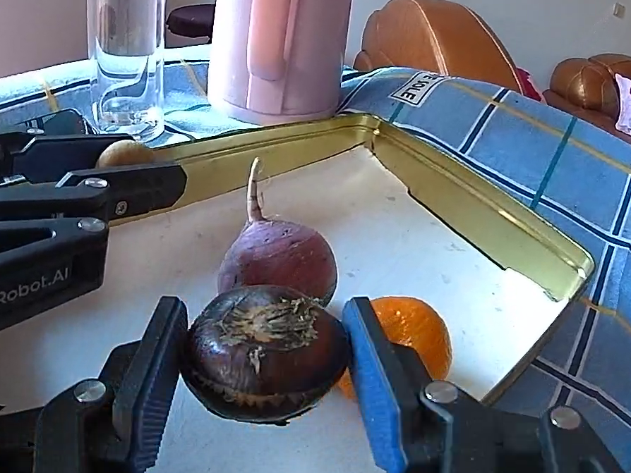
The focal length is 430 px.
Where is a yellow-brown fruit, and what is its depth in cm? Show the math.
Position in the image: (124, 154)
Edge pixels: (100, 155), (151, 150)
Apparent size = sqrt((151 - 100)**2 + (155 - 150)**2) = 51 px
Actual size ~ 2.1 cm
Distance from the camera = focal length * actual size / apparent size = 430 * 2.1 / 51 = 17.7 cm
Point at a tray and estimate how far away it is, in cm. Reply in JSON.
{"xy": [469, 198], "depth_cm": 25.3}
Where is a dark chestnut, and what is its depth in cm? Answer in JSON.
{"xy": [265, 357], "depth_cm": 9.5}
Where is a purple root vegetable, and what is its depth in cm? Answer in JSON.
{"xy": [278, 254], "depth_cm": 16.8}
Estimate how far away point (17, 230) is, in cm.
9.3
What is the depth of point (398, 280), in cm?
22.8
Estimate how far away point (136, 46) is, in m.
0.32
